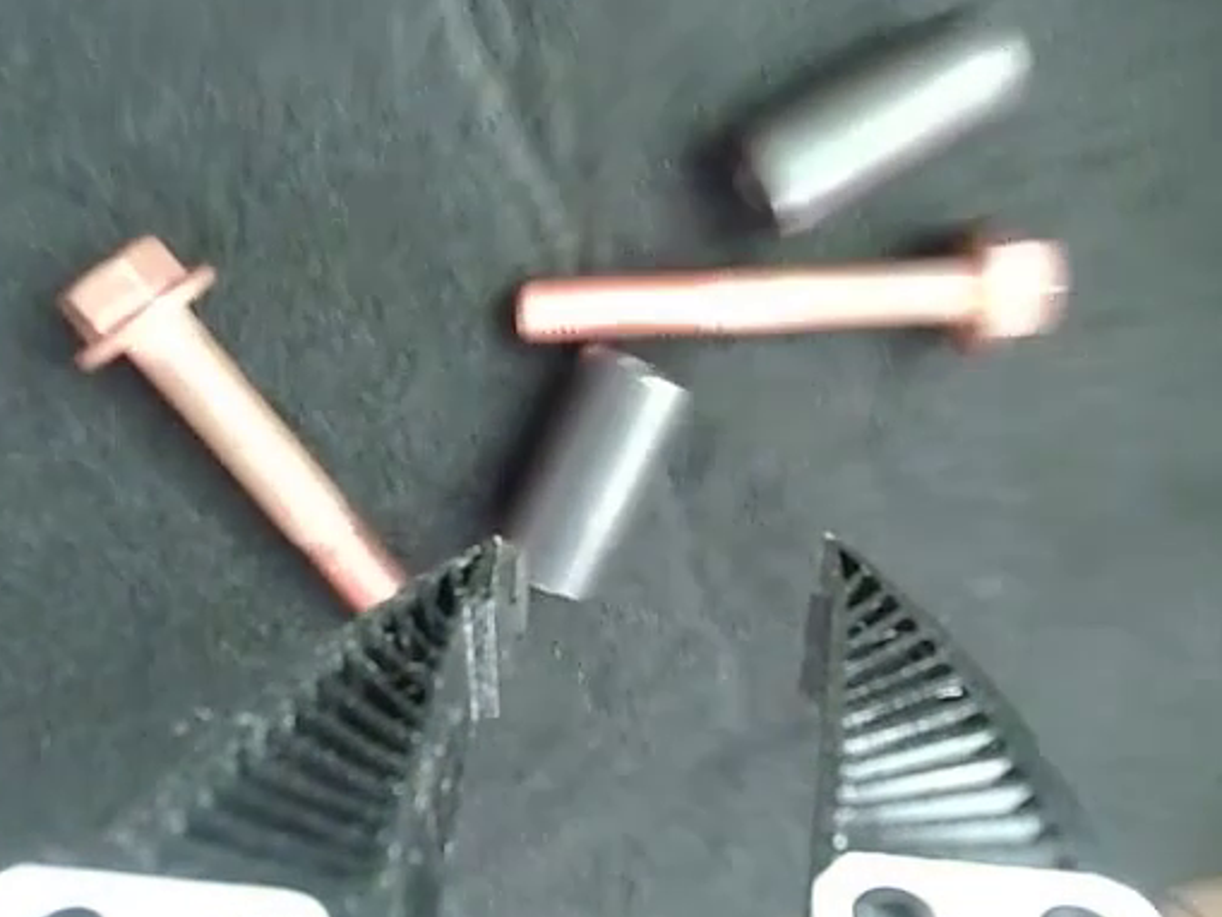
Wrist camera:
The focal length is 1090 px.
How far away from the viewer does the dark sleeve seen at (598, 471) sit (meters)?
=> That's 0.178m.
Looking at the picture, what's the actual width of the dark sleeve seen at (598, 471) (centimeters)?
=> Best guess: 1.9cm.
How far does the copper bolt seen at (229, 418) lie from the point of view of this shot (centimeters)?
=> I'd say 16.6cm.
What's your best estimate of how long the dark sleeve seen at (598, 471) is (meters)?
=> Roughly 0.042m at its longest.
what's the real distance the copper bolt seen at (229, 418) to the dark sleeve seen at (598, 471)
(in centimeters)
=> Somewhere around 5.9cm.
